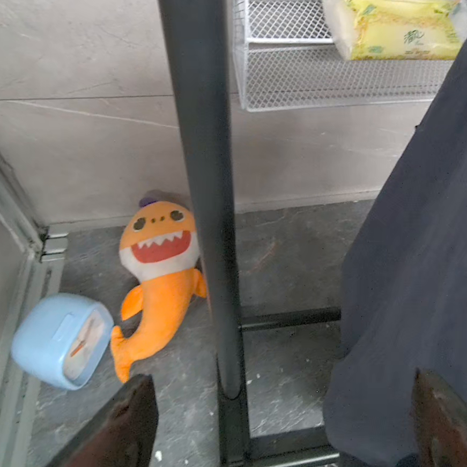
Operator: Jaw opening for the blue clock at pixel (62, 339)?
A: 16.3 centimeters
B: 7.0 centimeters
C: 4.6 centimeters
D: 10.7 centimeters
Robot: D
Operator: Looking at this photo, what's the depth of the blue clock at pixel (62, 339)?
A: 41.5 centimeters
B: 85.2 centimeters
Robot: A
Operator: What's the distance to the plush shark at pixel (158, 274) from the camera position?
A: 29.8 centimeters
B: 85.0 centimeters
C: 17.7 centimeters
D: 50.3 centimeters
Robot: D
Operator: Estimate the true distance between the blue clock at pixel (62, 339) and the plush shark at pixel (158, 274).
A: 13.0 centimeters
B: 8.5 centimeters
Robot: A
